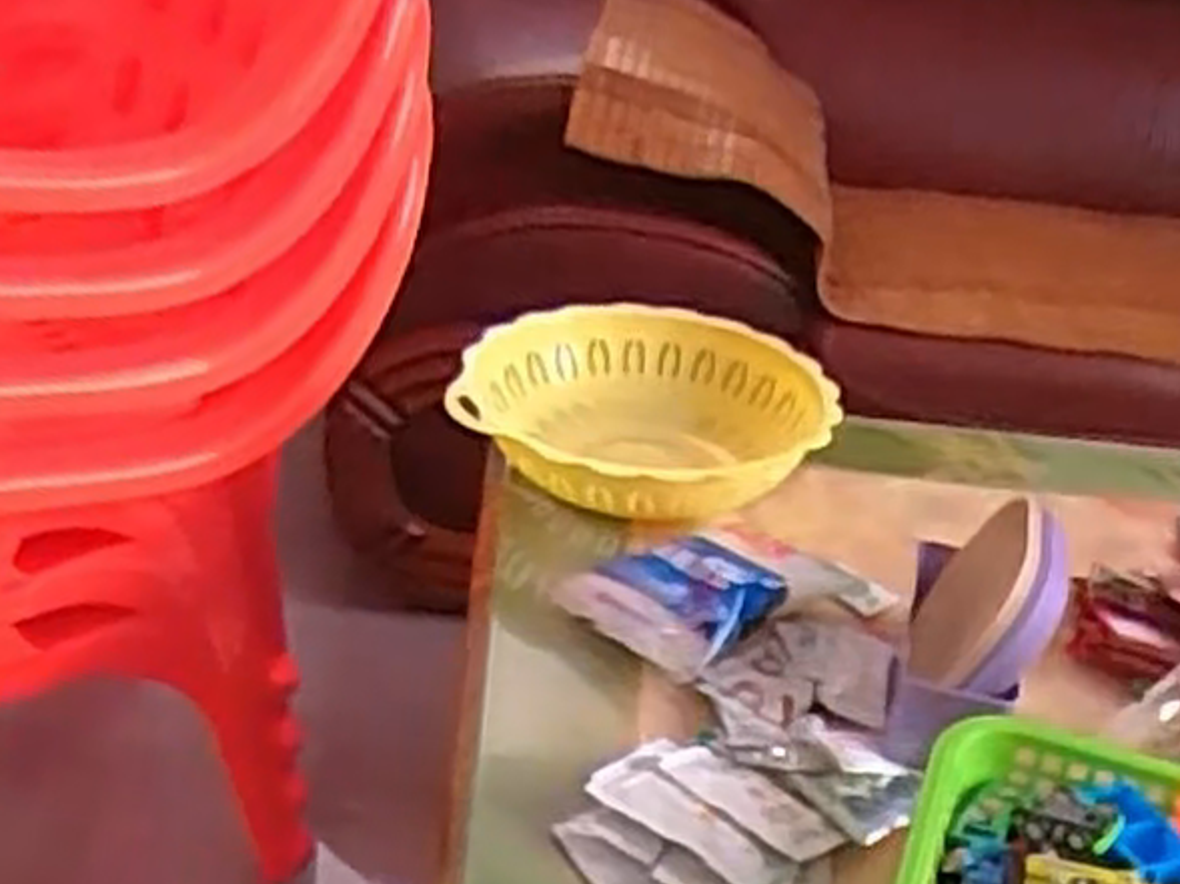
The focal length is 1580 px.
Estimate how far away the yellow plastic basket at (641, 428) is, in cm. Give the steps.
Endpoints: (447, 385), (831, 441)
True size ≈ 26.6 cm
Apparent size = √((831 − 447)² + (441 − 385)²) = 388 px
Distance = focal length × true size ÷ apparent size = 1580 × 26.6 ÷ 388 = 108.3 cm
